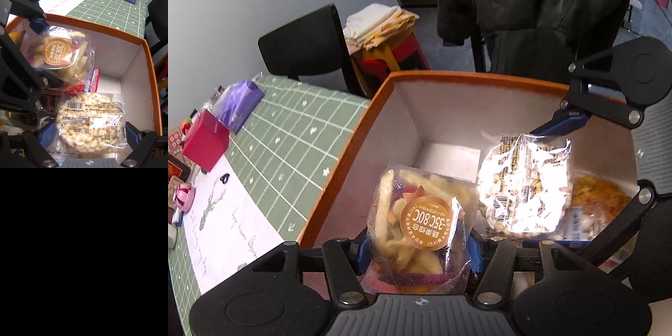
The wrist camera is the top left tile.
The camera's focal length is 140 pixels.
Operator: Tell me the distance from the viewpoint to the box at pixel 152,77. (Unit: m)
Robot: 0.155
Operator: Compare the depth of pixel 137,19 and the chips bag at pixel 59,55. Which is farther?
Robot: pixel 137,19
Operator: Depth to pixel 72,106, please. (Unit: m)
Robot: 0.145
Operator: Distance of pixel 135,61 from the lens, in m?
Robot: 0.223
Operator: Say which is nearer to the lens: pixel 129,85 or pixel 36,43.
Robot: pixel 36,43
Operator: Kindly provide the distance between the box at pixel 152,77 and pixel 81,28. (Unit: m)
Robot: 0.129
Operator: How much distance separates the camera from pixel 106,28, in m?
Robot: 0.197
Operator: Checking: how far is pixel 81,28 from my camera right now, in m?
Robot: 0.204
